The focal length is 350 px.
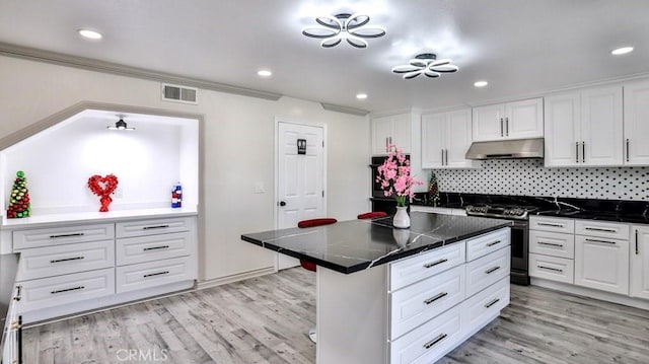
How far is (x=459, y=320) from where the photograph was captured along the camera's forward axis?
100.0 inches

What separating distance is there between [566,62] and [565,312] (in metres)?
2.36

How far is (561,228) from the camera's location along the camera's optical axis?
3.88 m

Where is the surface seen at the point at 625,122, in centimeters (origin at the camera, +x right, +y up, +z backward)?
(320, 64, -367)

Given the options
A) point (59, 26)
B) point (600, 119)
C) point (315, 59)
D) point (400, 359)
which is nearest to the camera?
point (400, 359)

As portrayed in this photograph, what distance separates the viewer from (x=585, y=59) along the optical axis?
3.08 metres

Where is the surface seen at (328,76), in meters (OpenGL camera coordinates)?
(0.04, 1.13, -3.70)

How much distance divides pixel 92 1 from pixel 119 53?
0.97 m

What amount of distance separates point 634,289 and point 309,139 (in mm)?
4015

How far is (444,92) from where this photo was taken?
4379 millimetres

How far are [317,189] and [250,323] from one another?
2426mm

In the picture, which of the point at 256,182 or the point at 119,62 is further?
the point at 256,182

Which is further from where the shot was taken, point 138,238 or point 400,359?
point 138,238

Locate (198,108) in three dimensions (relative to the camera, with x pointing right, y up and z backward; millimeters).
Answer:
(-1437, 831, -3934)

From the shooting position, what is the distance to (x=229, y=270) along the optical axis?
4184 millimetres

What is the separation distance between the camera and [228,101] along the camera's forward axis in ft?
13.7

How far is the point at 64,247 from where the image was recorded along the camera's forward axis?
3139mm

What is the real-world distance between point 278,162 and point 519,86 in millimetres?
3089

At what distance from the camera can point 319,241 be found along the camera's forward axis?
88.6 inches

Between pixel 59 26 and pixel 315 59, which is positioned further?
pixel 315 59

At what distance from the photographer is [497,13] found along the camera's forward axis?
2.23m

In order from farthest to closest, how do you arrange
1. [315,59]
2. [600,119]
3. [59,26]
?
[600,119] → [315,59] → [59,26]

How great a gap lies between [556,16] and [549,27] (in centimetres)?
18
